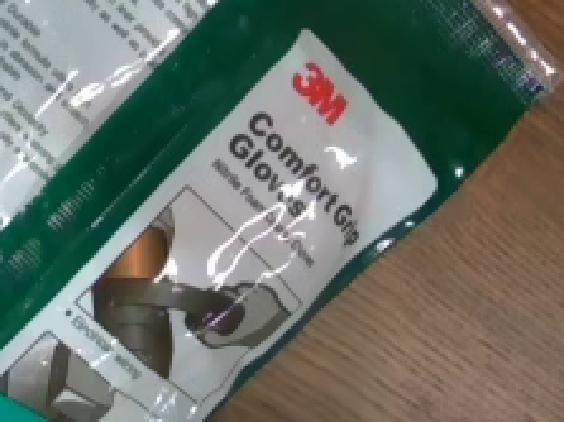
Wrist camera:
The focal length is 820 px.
**Question:** Looking at this photo, what's the depth of point (448, 87)?
a: 228 mm
b: 489 mm
c: 1049 mm
d: 2247 mm
**Answer:** a: 228 mm

**Question:** Looking at this photo, what's the depth of point (312, 238)?
a: 215 mm
b: 113 mm
**Answer:** a: 215 mm

**Question:** Looking at this photo, what's the depth of point (241, 125)?
a: 139 mm
b: 198 mm
**Answer:** b: 198 mm

